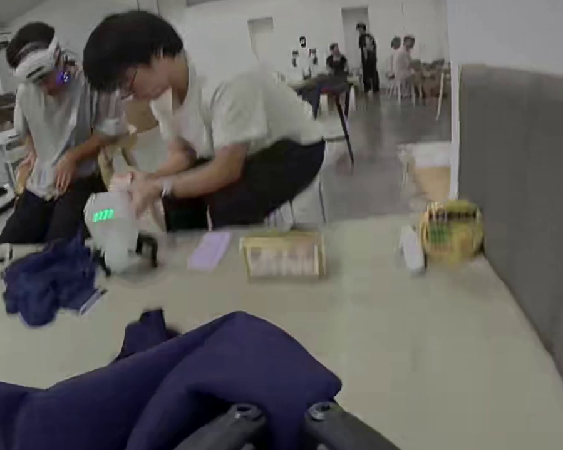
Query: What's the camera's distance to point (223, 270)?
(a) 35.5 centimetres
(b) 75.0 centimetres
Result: (b) 75.0 centimetres
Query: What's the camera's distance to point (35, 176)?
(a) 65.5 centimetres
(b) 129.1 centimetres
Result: (b) 129.1 centimetres
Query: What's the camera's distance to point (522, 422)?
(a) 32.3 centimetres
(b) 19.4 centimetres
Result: (a) 32.3 centimetres
